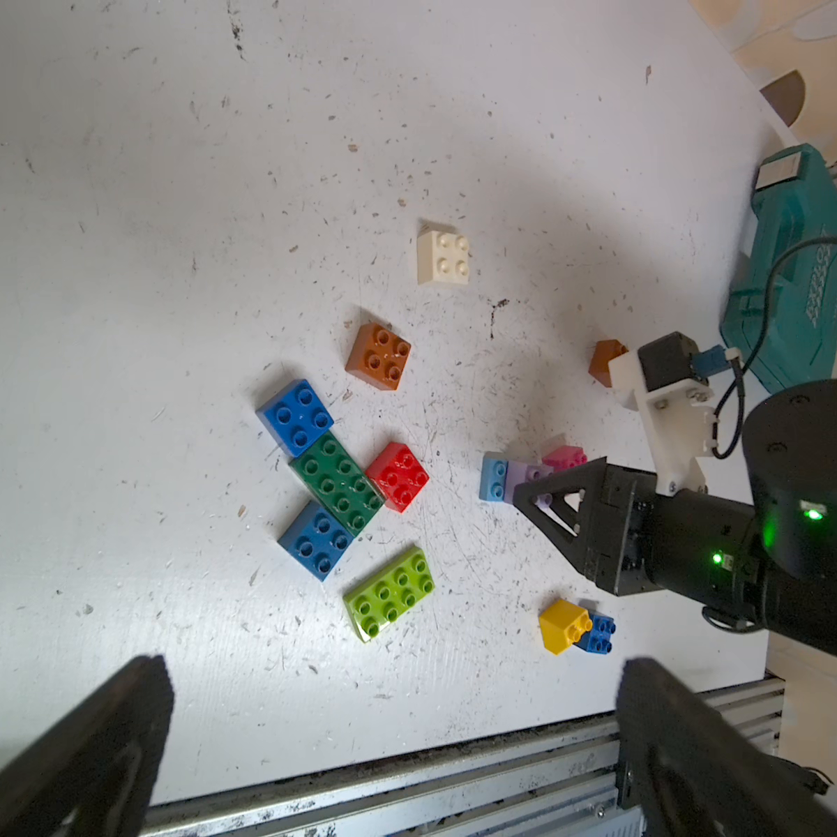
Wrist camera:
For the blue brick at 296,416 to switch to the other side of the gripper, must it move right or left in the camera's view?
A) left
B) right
B

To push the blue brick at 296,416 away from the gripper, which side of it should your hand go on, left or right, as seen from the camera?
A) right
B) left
A

